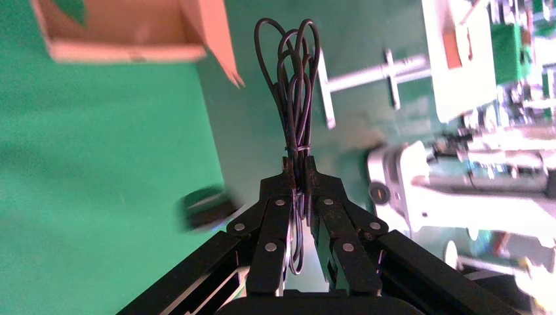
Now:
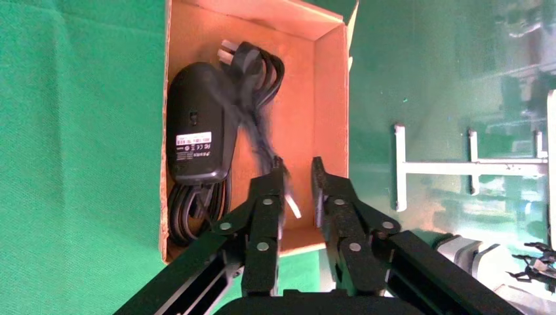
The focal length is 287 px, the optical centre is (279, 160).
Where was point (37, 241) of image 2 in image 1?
out of view
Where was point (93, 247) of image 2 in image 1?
out of view
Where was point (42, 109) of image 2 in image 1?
out of view
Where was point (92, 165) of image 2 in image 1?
out of view
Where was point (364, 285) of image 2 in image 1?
on the gripper
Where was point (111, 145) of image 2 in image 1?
out of view
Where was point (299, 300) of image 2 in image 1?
on the gripper
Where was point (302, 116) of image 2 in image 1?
out of view
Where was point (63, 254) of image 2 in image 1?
out of view
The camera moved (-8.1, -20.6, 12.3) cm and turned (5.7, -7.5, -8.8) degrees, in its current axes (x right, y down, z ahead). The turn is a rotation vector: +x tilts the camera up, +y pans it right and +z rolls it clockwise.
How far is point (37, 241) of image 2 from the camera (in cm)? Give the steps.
Same point in image 1: out of view, so can't triangulate
Depth by eye ≈ 21.5 cm
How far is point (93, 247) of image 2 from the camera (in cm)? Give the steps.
Same point in image 1: out of view, so can't triangulate
Depth by eye ≈ 23.6 cm
